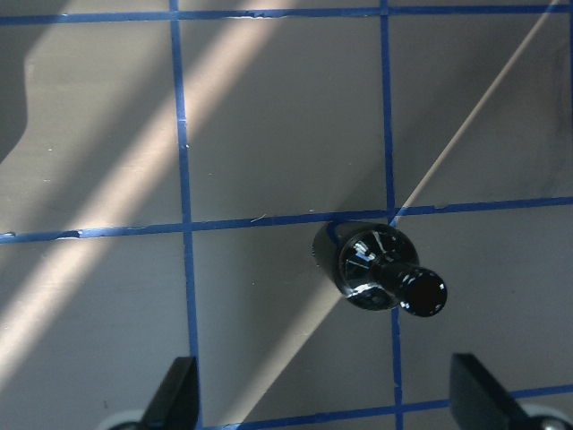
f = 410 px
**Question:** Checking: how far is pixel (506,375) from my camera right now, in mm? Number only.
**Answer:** 519

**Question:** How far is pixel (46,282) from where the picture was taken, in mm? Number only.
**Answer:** 465

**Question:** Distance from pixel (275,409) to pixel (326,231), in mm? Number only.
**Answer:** 223

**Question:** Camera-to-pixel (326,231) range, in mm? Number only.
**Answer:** 471

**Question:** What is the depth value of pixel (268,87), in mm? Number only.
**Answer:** 482

